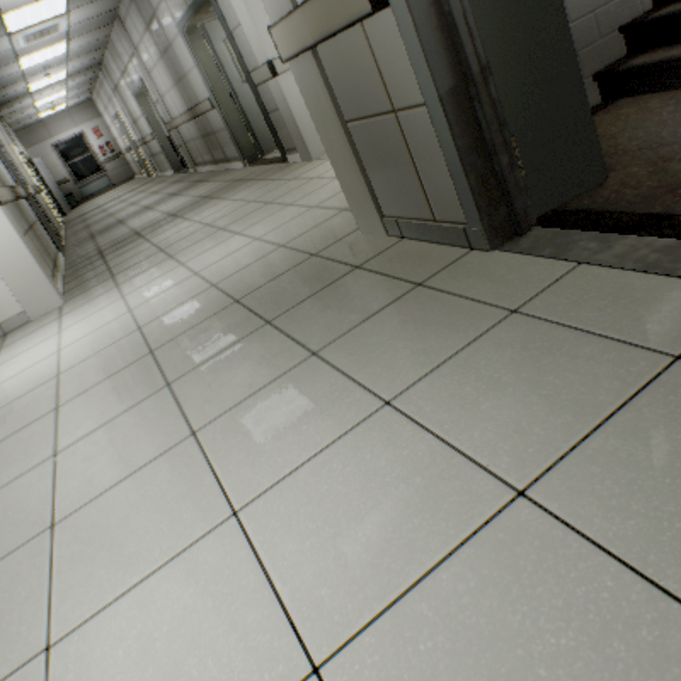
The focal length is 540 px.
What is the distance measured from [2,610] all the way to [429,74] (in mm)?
2052

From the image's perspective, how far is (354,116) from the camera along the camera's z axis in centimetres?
239

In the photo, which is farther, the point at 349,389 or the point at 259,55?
the point at 259,55

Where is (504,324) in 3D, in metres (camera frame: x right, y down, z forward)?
(0.49, -0.06, 1.67)

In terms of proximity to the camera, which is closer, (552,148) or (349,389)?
(349,389)

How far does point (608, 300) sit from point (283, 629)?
3.86ft

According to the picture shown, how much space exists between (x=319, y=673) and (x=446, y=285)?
1.36 metres

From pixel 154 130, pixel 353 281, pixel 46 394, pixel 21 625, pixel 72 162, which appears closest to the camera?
pixel 21 625

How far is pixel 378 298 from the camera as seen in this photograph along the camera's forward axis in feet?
7.15

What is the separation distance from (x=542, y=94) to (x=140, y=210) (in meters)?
8.28

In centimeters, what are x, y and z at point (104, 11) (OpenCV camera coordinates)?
(-425, -594, 894)

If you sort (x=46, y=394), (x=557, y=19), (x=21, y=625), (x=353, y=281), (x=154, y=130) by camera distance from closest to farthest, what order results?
(x=21, y=625), (x=557, y=19), (x=353, y=281), (x=46, y=394), (x=154, y=130)

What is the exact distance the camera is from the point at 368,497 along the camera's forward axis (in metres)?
1.31

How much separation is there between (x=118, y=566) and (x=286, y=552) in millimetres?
504

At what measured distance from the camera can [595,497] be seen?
1080 millimetres

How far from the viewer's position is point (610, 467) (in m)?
1.12

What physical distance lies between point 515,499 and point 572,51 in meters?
1.73

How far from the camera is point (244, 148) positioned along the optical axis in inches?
308

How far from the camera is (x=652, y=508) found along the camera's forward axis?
102cm

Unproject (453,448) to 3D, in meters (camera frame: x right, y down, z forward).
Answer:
(0.26, 0.24, 1.33)

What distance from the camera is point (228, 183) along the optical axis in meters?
7.26

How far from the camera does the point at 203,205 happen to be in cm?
643

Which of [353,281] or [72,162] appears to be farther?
[72,162]
